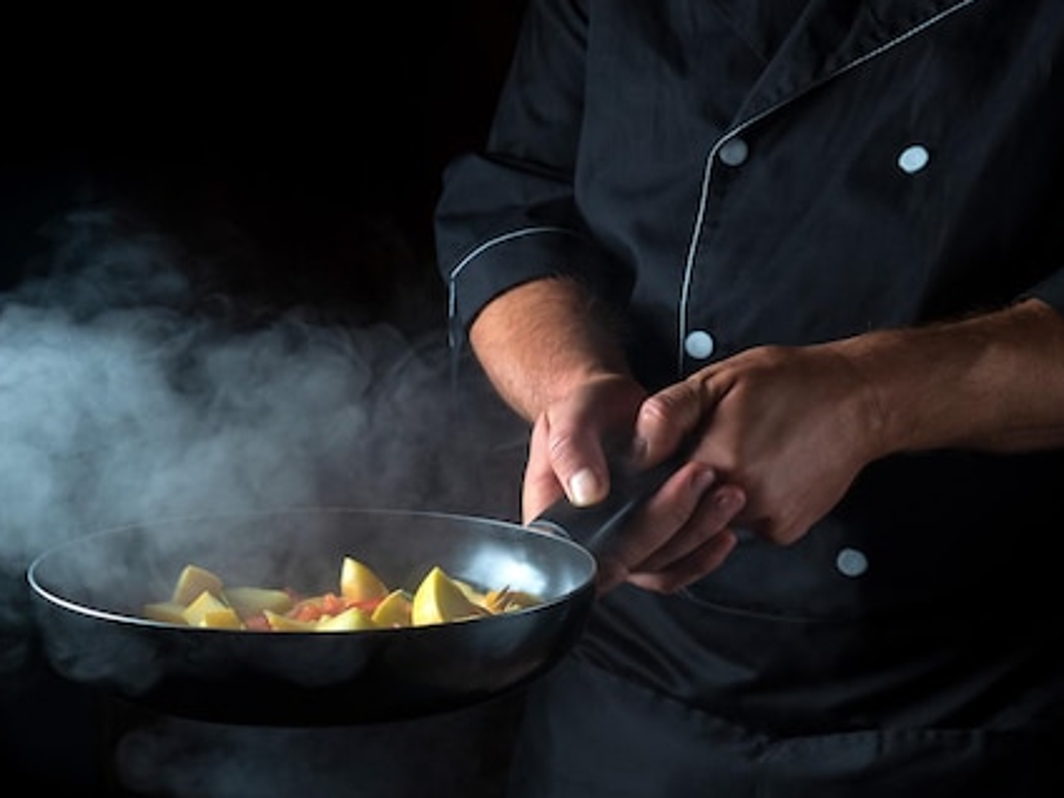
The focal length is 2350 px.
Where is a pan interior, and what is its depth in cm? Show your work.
Pixel: (304, 555)
Opposite edges: (28, 570), (585, 550)
Span in the image = √((585 - 28)² + (570 - 550)²) = 557 px
Actual span ≈ 27.0 cm
Depth = focal length × actual span / span in the image = 2350 × 27.0 / 557 = 113.9 cm
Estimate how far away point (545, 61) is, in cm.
132.7
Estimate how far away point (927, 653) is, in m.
1.151
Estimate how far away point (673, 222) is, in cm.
120.6
